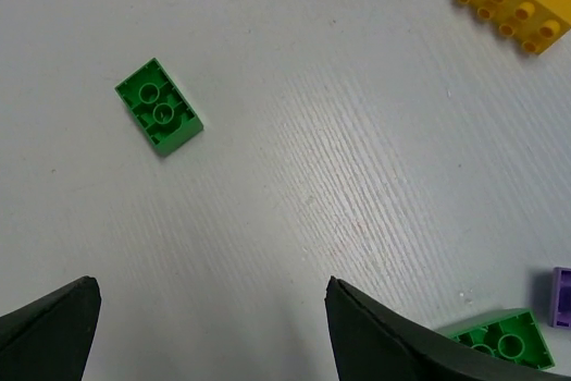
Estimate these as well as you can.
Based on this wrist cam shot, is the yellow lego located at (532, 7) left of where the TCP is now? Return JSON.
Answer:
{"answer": false}
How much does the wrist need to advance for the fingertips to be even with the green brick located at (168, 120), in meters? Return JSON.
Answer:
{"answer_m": 0.144}
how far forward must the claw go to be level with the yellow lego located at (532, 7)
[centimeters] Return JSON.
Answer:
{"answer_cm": 15.6}
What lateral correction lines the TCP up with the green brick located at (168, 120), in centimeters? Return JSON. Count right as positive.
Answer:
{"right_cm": -3.3}
